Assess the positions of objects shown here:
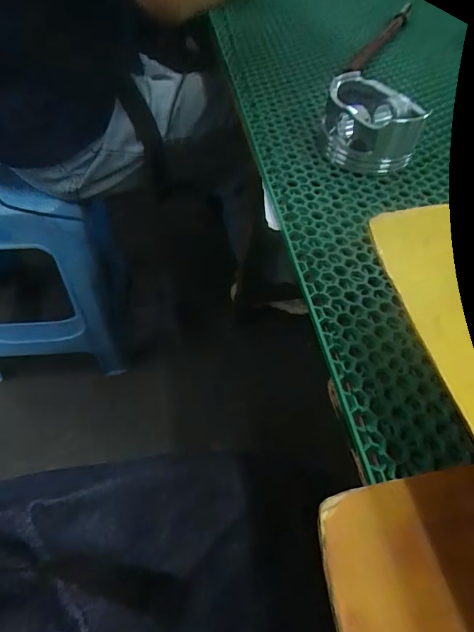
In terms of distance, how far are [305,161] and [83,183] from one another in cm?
36.9

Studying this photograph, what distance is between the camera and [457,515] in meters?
0.186

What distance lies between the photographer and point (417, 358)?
0.804 feet

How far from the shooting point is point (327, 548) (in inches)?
6.94

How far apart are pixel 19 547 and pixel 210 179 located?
643 mm

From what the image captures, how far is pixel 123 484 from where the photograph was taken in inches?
13.58

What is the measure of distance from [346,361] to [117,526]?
0.762 feet

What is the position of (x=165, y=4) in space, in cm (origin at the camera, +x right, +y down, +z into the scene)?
(-9.5, -41.6, 54.3)

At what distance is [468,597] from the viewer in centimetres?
17.0

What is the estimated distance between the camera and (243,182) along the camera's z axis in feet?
2.567

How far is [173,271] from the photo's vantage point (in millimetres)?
1024

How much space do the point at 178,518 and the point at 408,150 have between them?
1.235 feet

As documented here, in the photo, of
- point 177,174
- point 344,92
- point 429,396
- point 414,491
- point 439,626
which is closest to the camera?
point 439,626

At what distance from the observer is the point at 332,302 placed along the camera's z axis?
266mm

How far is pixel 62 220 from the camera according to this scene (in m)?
0.651

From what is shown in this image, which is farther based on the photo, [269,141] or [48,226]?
[48,226]

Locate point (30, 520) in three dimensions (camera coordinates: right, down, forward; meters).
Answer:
(-0.150, 0.149, 0.296)

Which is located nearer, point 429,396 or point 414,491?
point 414,491

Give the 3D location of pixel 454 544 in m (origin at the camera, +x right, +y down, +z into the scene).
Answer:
(0.097, 0.102, 0.180)

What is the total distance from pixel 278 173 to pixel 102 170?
1.081ft

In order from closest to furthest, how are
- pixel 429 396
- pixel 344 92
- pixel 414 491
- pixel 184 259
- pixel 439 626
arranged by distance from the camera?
pixel 439 626 < pixel 414 491 < pixel 429 396 < pixel 344 92 < pixel 184 259

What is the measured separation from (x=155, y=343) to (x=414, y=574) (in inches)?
41.21
